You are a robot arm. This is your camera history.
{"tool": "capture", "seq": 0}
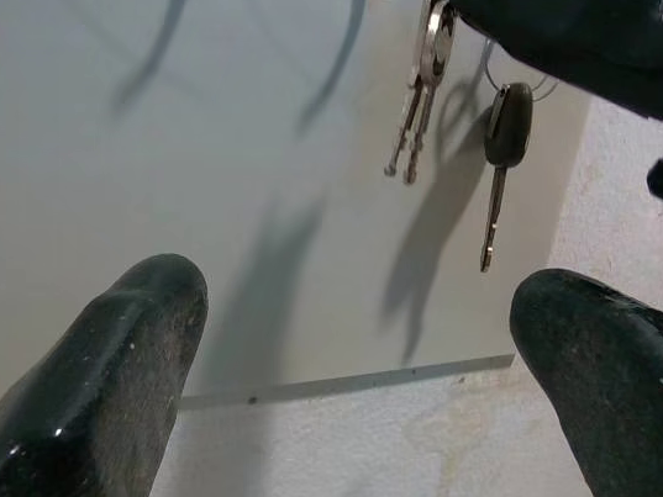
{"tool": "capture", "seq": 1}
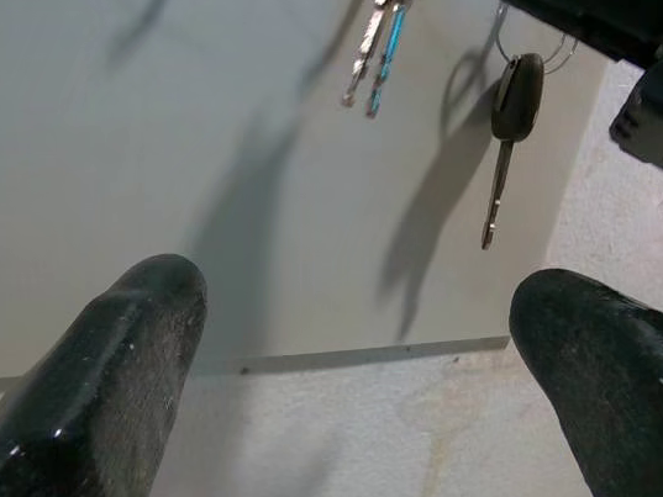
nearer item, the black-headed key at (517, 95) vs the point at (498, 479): The black-headed key at (517, 95).
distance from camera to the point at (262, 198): 188 millimeters.
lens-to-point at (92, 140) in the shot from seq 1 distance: 159 millimeters.
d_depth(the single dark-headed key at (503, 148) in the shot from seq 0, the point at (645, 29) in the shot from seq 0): 88 millimeters.
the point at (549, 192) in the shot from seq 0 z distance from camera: 247 millimeters.
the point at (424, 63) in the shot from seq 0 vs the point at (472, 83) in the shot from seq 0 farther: The point at (472, 83) in the shot from seq 0.
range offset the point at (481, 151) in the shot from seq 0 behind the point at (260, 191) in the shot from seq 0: 33 millimeters.
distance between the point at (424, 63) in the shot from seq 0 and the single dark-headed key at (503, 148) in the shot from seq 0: 61 millimeters.
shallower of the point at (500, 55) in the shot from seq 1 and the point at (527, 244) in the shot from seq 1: The point at (500, 55) in the shot from seq 1.
